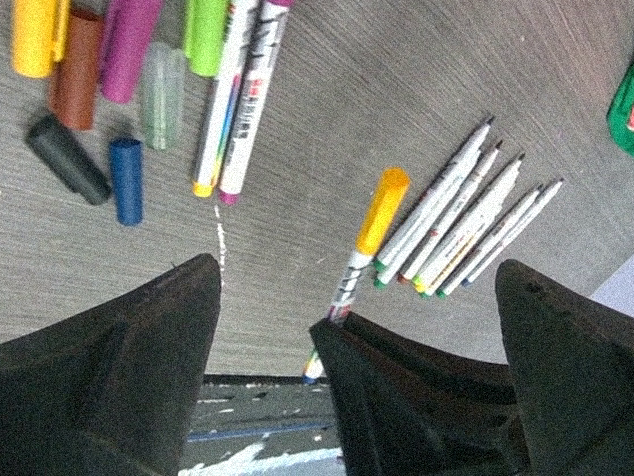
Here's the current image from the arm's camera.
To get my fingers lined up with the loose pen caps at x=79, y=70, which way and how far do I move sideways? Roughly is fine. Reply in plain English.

Taken left-right from the claw, the loose pen caps at x=79, y=70 are located 10 cm to the left.

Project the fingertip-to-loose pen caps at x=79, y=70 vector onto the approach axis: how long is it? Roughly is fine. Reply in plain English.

Moving straight along its axis, the tool tip reaches the level of the loose pen caps at x=79, y=70 after 6 cm.

